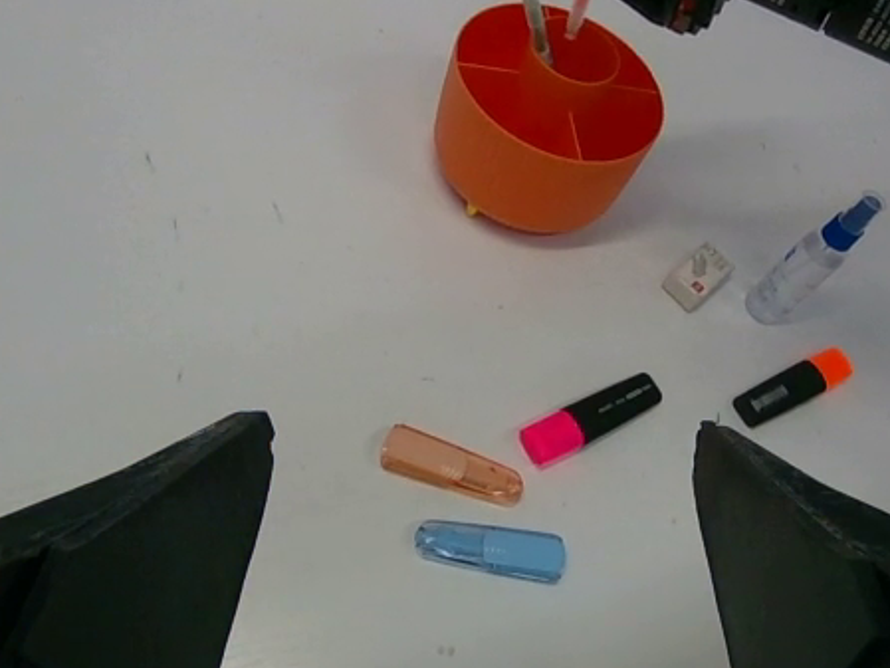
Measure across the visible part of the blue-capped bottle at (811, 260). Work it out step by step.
True size ~ 12.8 cm
Endpoints: (754, 318), (878, 195)
Size in pixels = sqrt((878 - 754)**2 + (318 - 195)**2) = 175 px
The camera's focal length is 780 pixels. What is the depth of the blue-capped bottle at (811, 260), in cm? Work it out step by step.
Depth = focal length * true size / size in pixels = 780 * 12.8 / 175 = 57.1 cm
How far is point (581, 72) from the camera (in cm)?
53.0
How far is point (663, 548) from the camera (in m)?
0.475
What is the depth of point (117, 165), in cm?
49.3
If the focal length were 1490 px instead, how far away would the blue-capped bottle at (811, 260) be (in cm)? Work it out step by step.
Depth = focal length * true size / size in pixels = 1490 * 12.8 / 175 = 109.0 cm
